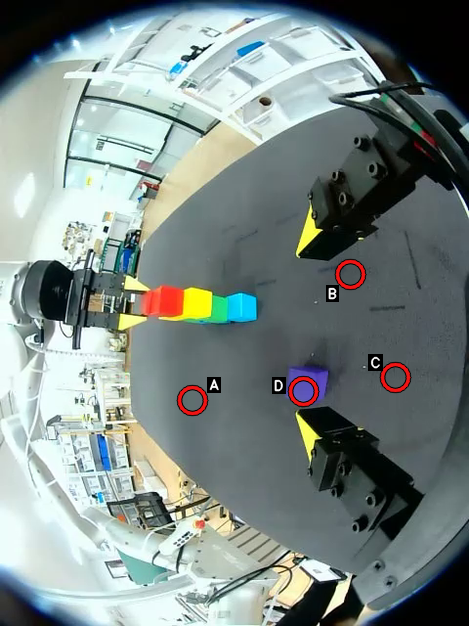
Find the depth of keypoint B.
6.9 inches.
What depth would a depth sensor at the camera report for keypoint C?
5.2 inches.
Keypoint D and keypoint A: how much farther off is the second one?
7.7 inches.
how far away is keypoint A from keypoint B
13.1 inches.
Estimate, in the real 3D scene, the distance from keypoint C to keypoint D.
3.5 inches.
